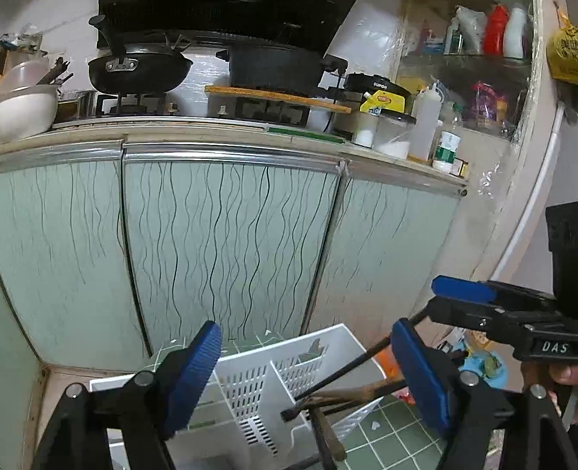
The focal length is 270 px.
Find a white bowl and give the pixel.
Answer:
(24, 110)

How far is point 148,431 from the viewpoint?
0.151 ft

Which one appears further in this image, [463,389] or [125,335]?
[125,335]

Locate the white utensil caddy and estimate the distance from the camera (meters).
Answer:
[261,386], 0.241 meters

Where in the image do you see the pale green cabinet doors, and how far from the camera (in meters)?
(226, 247), 0.566 meters

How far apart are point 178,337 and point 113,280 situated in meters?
0.235

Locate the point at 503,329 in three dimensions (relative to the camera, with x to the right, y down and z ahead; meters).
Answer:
(0.125, 0.053, 0.112)

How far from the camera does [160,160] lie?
1.464ft

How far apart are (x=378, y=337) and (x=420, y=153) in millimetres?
645

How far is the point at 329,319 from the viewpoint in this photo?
29.28 inches

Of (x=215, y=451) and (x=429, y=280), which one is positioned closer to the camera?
(x=215, y=451)

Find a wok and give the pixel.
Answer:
(139,71)

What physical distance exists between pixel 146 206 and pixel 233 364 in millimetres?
398

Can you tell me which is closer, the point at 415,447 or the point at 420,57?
the point at 415,447

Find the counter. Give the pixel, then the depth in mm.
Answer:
[217, 133], 461 mm

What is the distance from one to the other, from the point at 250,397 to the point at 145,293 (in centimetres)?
43.2

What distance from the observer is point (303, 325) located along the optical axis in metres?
0.735

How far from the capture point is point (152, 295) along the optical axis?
0.560m

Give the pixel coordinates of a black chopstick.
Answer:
(339, 371)

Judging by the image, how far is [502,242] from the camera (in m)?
0.600

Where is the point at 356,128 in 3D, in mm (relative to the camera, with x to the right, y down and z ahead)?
(187, -306, 700)

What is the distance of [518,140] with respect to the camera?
49.1 centimetres

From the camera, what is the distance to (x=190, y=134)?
44.8 cm
